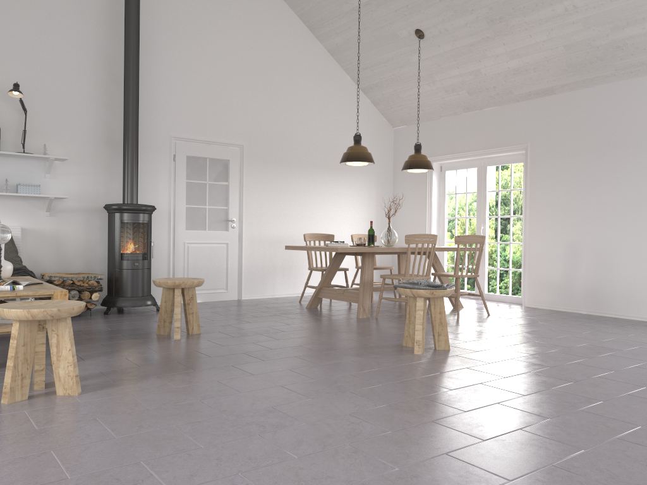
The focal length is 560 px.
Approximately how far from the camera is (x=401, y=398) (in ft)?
9.83

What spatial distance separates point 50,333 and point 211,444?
1.23m

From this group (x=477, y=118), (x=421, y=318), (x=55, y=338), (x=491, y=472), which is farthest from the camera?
(x=477, y=118)

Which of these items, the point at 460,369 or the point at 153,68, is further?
the point at 153,68

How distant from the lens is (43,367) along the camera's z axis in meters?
3.05

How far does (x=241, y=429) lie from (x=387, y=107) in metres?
7.03

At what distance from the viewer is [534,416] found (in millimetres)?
2715

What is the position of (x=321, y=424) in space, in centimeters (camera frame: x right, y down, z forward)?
(-1, 83, 256)

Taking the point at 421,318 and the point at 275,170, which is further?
the point at 275,170

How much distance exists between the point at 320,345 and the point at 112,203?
11.2 ft

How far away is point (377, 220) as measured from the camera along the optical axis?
29.3 ft

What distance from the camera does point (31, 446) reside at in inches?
88.6

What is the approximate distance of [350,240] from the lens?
28.3 feet

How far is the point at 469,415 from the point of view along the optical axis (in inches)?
107

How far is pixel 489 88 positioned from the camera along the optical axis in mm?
7304

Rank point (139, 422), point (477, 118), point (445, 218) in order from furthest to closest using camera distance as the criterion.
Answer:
point (445, 218) > point (477, 118) > point (139, 422)

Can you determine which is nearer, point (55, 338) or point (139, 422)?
point (139, 422)

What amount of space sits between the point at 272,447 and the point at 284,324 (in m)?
3.15

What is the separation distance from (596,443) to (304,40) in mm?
6955

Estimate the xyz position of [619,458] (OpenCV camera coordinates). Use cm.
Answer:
(116, 85, 220)

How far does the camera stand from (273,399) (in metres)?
2.94

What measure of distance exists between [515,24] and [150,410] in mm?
5676

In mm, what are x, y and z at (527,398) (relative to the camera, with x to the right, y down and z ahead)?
(1101, 842, 3028)
